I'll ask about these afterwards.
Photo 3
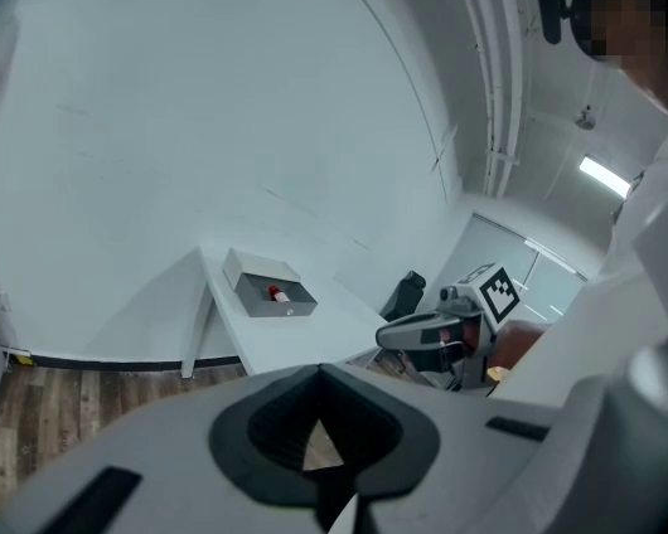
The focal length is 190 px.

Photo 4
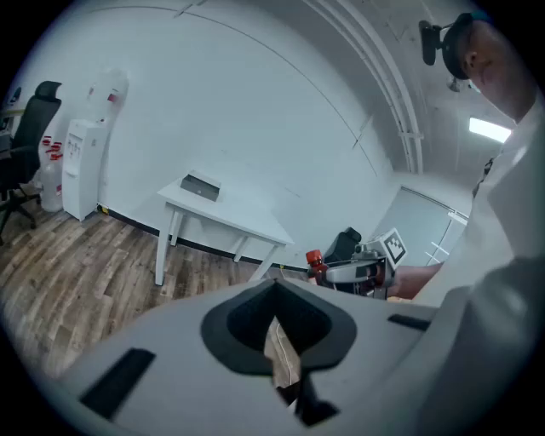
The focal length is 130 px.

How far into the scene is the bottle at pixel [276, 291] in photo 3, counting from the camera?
55.5 centimeters from the camera.
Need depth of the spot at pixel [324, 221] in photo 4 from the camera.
The spot at pixel [324, 221] in photo 4 sits about 168.2 centimeters away.
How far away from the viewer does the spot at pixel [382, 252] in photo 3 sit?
156.5 centimeters from the camera.
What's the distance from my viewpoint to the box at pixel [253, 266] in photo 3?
The camera is 55.9 centimeters from the box at pixel [253, 266] in photo 3.
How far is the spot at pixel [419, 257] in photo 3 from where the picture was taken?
The spot at pixel [419, 257] in photo 3 sits about 227.0 centimeters away.
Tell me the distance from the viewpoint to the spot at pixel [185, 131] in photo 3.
Maybe 40.9 centimeters.
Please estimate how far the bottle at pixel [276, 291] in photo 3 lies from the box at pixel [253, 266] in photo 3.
Roughly 10.8 centimeters.
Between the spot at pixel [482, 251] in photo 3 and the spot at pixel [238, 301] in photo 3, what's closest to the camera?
The spot at pixel [238, 301] in photo 3 is nearer.
